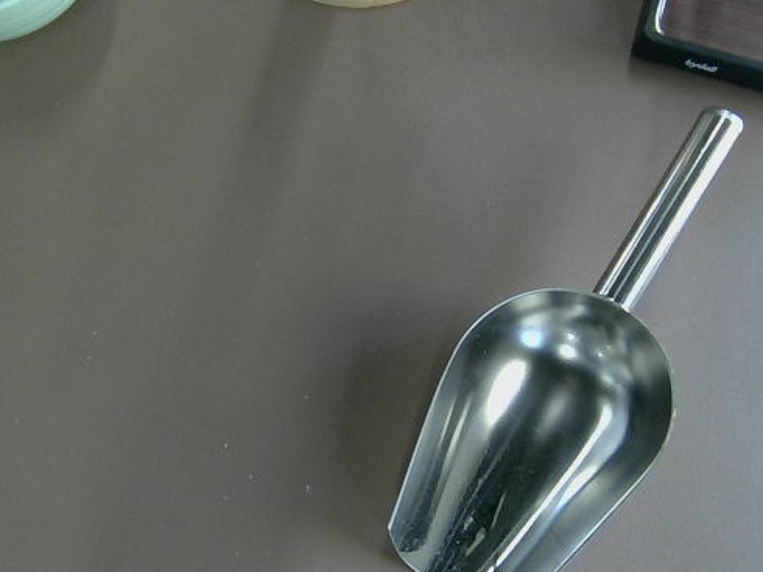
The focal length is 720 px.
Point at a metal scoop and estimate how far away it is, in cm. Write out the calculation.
Position in the image: (550, 415)
Edges: (500, 305), (670, 390)
Apparent size = sqrt((670 - 500)^2 + (390 - 305)^2) = 190 px
Real size: about 7.8 cm
Depth = focal length * real size / apparent size = 720 * 7.8 / 190 = 29.6 cm
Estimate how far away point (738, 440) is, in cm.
34.2
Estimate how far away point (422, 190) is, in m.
0.352
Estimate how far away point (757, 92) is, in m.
0.360
